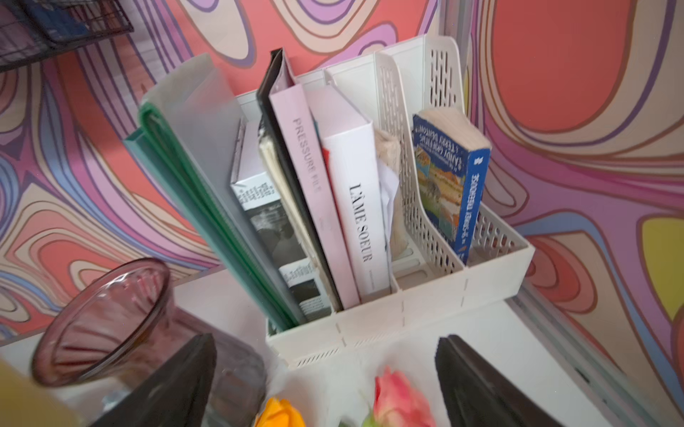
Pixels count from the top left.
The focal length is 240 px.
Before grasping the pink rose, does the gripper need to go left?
No

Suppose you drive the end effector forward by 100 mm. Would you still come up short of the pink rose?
No

